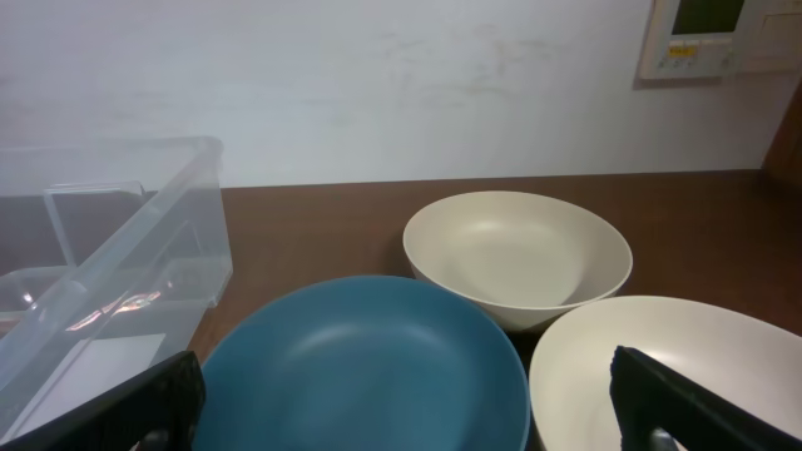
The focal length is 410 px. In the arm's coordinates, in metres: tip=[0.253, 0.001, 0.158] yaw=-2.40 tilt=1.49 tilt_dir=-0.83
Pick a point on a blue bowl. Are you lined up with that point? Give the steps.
Blue bowl: pixel (369, 365)
Going straight down, the gripper lands: below the image
Offset right in the image ~ -0.028 m
Offset up in the image ~ 0.154 m
Image right, in the arm's axes = (cos(yaw), sin(yaw)) = (cos(-2.40), sin(-2.40)) = (-0.737, -0.675)
Image up, in the arm's axes = (-sin(yaw), cos(yaw)) = (0.675, -0.737)
Move = offset right * image right + offset up * image up = -0.028 * (-0.737, -0.675) + 0.154 * (0.675, -0.737) = (0.125, -0.095) m
New position = tip + move = (0.253, 0.001) + (0.125, -0.095) = (0.378, -0.094) m
Distance to move = sqrt(0.125**2 + (-0.095)**2) = 0.157 m
Lined up (within 0.02 m)? 0.157 >= 0.02, so no
